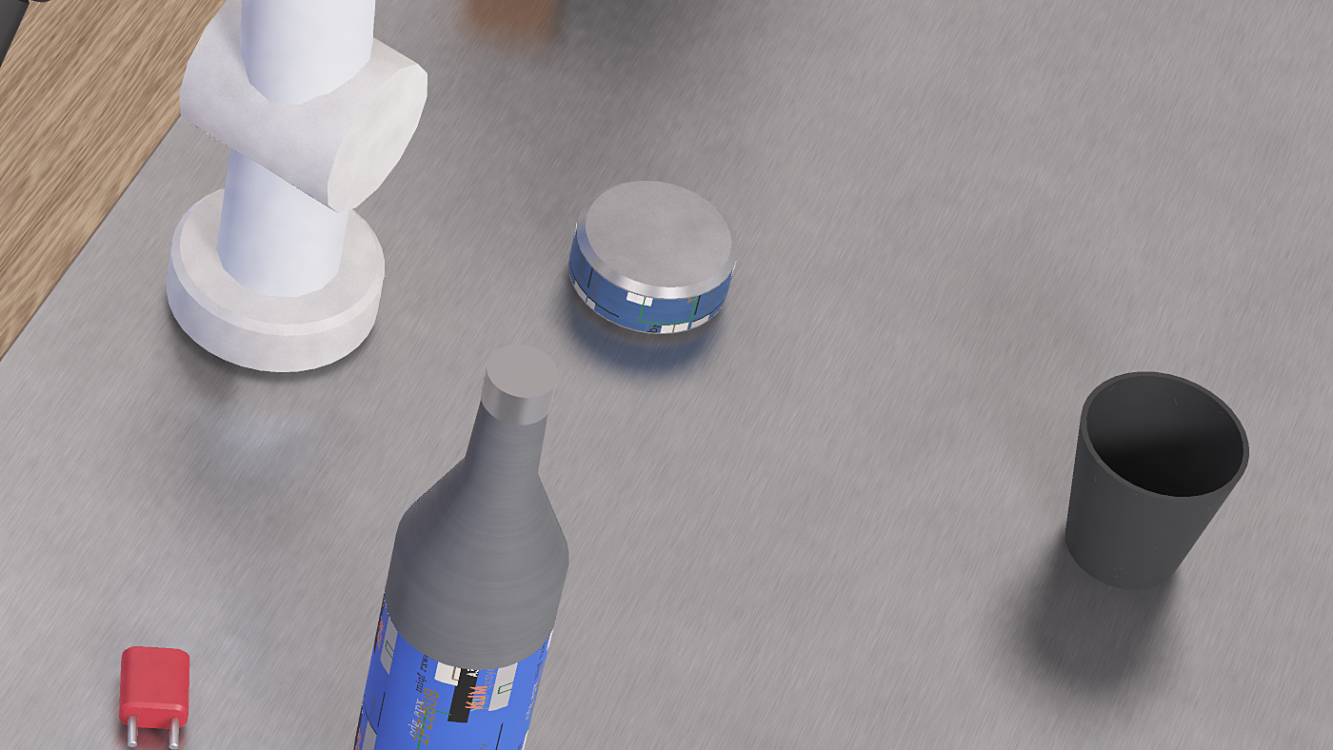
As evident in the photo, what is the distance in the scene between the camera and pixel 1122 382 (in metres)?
2.138

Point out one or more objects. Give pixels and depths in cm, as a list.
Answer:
- bottle (473, 582): 182.0 cm
- cup (1149, 476): 218.0 cm

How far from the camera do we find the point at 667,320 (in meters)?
2.206

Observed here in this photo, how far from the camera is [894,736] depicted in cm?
206.4

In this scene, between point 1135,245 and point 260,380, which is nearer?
point 260,380

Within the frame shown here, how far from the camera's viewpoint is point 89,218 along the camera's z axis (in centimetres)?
332.9

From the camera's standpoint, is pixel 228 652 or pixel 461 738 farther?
pixel 228 652

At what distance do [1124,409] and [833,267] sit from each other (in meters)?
0.201

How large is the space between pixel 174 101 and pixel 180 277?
131.1 cm

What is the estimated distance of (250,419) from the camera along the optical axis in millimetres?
2130

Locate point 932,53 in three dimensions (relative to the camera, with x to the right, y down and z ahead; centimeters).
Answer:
(14.9, -18.1, 240.4)

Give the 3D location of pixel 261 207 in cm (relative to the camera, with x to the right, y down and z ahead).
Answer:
(-19.9, -8.2, 210.0)

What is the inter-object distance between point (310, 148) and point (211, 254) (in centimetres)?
13.5

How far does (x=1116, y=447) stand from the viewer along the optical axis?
2.168 m

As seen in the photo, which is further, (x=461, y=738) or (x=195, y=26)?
(x=195, y=26)

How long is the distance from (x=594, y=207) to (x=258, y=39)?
26.7cm

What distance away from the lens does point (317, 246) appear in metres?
2.123

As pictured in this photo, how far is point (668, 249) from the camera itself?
7.257ft
